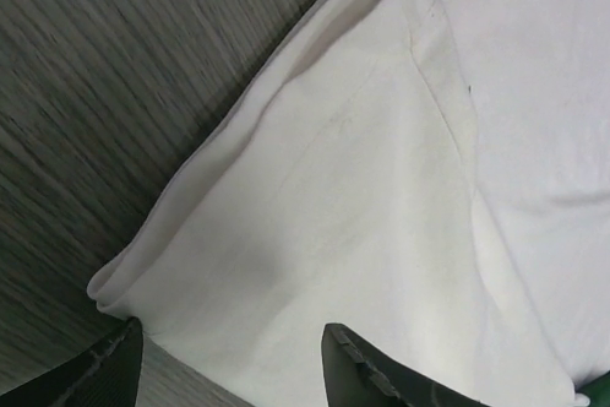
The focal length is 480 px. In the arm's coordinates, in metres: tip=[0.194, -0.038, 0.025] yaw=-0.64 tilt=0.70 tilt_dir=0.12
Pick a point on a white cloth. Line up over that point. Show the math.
White cloth: at (336, 204)
Going straight down, the gripper lands at: (208, 311)
Offset right in the picture ≈ 0.052 m
Offset up in the picture ≈ 0.030 m
Picture right, in the arm's axes = (cos(yaw), sin(yaw)) = (cos(-0.64), sin(-0.64)) = (0.802, -0.597)
Picture up, in the arm's axes = (-sin(yaw), cos(yaw)) = (0.597, 0.802)
Move = offset right × picture right + offset up × picture up = 0.052 × (0.802, -0.597) + 0.030 × (0.597, 0.802) = (0.060, -0.007) m
New position = tip + move = (0.194, -0.038) + (0.060, -0.007) = (0.254, -0.045) m
Distance to move = √(0.060² + (-0.007)²) = 0.060 m
Already lined up (within 0.02 m)? 0.060 ≥ 0.02, so no
